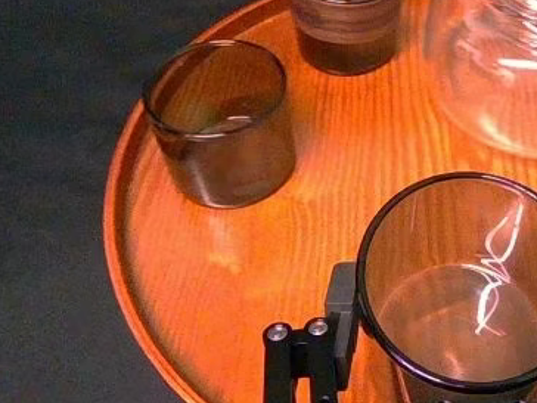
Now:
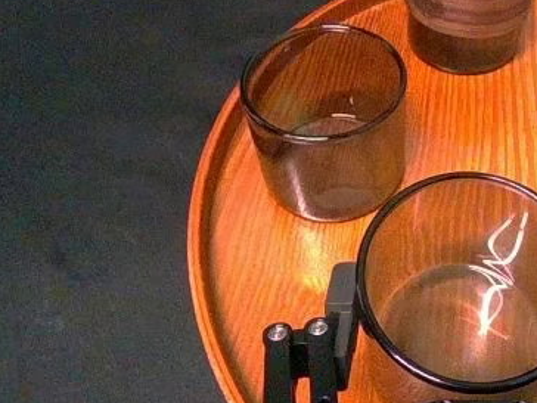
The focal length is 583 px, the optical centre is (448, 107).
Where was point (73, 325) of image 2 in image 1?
[0, 316]
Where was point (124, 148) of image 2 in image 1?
[37, 161]
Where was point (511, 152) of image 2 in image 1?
[388, 139]
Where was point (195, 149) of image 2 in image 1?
[105, 157]
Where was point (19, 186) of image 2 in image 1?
out of view
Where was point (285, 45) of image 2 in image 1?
[184, 59]
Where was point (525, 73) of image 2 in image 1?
[398, 71]
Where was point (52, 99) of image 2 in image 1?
out of view
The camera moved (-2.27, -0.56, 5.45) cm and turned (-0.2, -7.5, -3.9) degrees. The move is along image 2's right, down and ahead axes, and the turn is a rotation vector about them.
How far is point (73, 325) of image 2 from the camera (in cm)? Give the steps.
Same point in image 1: (0, 316)
Lens distortion: too large to triangulate
Depth by eye ≈ 22.1 cm
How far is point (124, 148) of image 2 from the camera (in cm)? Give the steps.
Same point in image 1: (37, 161)
Lens distortion: too large to triangulate
Depth by eye ≈ 28.1 cm
